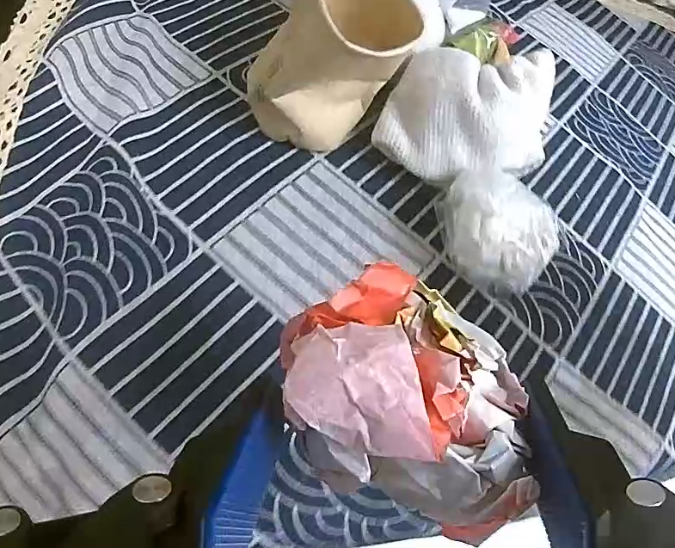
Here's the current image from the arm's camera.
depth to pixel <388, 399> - 95 millimetres.
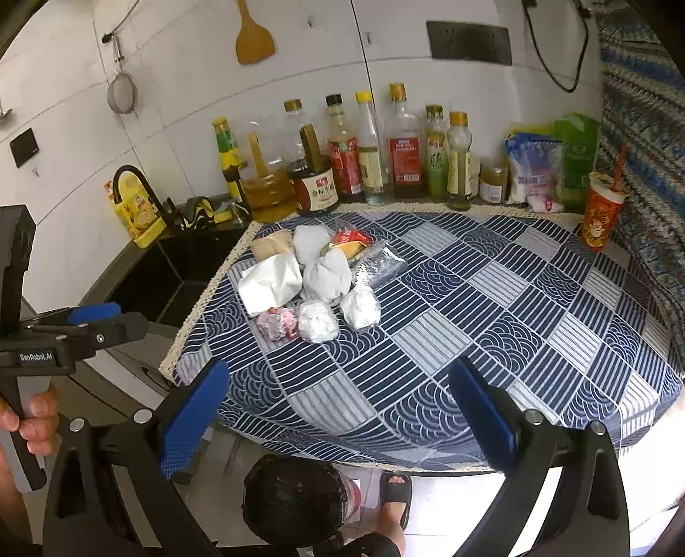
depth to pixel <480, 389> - 85 millimetres.
